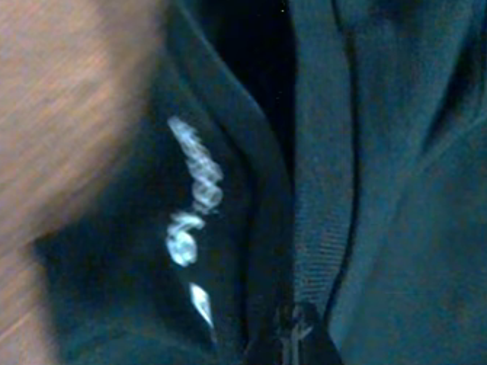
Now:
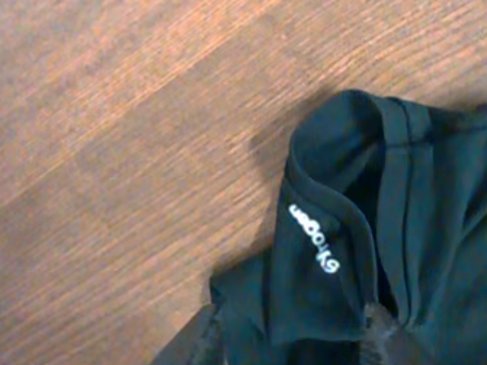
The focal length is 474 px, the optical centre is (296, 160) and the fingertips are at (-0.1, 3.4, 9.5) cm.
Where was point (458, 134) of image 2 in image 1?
[431, 1]
